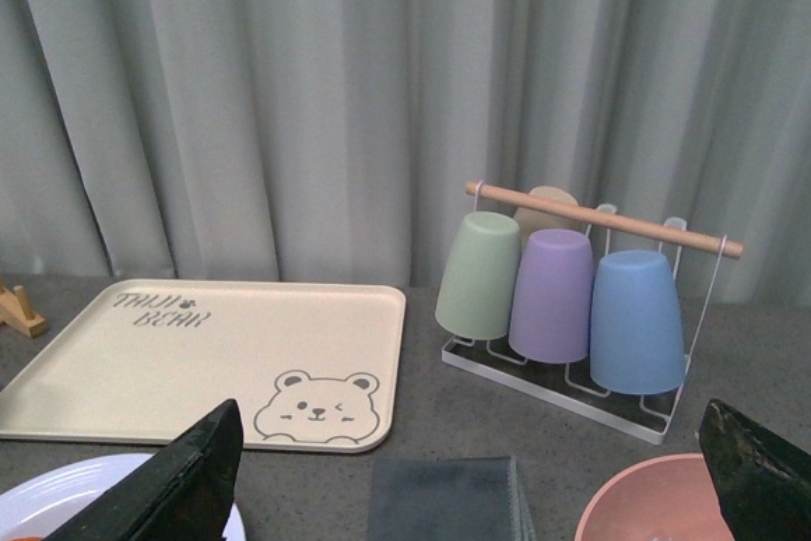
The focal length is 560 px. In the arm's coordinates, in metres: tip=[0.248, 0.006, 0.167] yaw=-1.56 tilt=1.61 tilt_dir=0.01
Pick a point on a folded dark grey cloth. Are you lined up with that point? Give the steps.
Folded dark grey cloth: at (449, 534)
Going straight down, the gripper lands: below the picture
Offset right in the picture: about 0.011 m
Offset up in the picture: about 0.200 m
Picture right, in the arm's axes = (cos(yaw), sin(yaw)) = (cos(-1.56), sin(-1.56)) = (0.011, -1.000)
Picture up, in the arm's axes = (-sin(yaw), cos(yaw)) = (1.000, 0.011)
Move = offset right * picture right + offset up * picture up = 0.011 * (0.011, -1.000) + 0.200 * (1.000, 0.011) = (0.200, -0.009) m
New position = tip + move = (0.248, 0.006) + (0.200, -0.009) = (0.448, -0.003) m
Length of the move = sqrt(0.200^2 + (-0.009)^2) = 0.200 m
Lined up (within 0.02 m)? 0.200 >= 0.02, so no
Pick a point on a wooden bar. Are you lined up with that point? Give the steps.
Wooden bar: at (610, 220)
Going straight down, the gripper lands: below the picture
Offset right in the picture: about 0.164 m
Offset up in the picture: about 0.400 m
Picture right, in the arm's axes = (cos(yaw), sin(yaw)) = (cos(-1.56), sin(-1.56)) = (0.011, -1.000)
Picture up, in the arm's axes = (-sin(yaw), cos(yaw)) = (1.000, 0.011)
Move = offset right * picture right + offset up * picture up = 0.164 * (0.011, -1.000) + 0.400 * (1.000, 0.011) = (0.402, -0.160) m
New position = tip + move = (0.248, 0.006) + (0.402, -0.160) = (0.650, -0.154) m
Length of the move = sqrt(0.402^2 + (-0.160)^2) = 0.433 m
Lined up (within 0.02 m)? 0.433 >= 0.02, so no
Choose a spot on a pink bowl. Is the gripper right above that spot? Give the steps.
Pink bowl: at (638, 534)
Going straight down, the gripper lands: below the picture
Offset right in the picture: about 0.135 m
Offset up in the picture: about 0.173 m
Picture right, in the arm's axes = (cos(yaw), sin(yaw)) = (cos(-1.56), sin(-1.56)) = (0.011, -1.000)
Picture up, in the arm's axes = (-sin(yaw), cos(yaw)) = (1.000, 0.011)
Move = offset right * picture right + offset up * picture up = 0.135 * (0.011, -1.000) + 0.173 * (1.000, 0.011) = (0.174, -0.133) m
New position = tip + move = (0.248, 0.006) + (0.174, -0.133) = (0.422, -0.127) m
Length of the move = sqrt(0.174^2 + (-0.133)^2) = 0.219 m
Lined up (within 0.02 m)? 0.219 >= 0.02, so no
